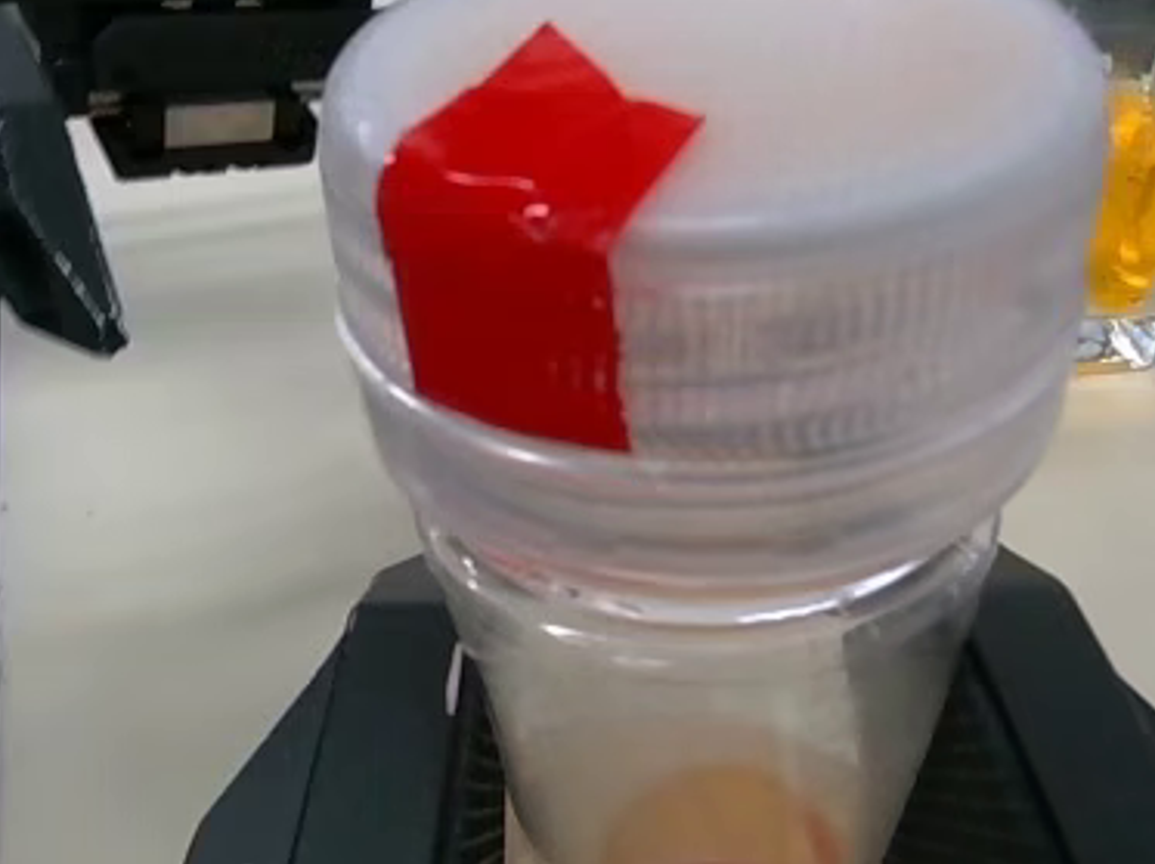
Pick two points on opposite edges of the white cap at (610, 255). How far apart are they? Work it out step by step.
Actual span ≈ 3.6 cm
Opposite edges: (335, 255), (1082, 255)
Span in pixels = 1082 − 335 = 747 px
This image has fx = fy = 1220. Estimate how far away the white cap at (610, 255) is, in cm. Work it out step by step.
Depth = focal length × actual span ÷ span in pixels = 1220 × 3.6 ÷ 747 = 5.9 cm
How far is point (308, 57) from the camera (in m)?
0.20
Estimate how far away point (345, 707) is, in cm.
6.7
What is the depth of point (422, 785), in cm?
6.3
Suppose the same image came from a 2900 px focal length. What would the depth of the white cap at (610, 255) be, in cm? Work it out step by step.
Depth = focal length × actual span ÷ span in pixels = 2900 × 3.6 ÷ 747 = 14.0 cm
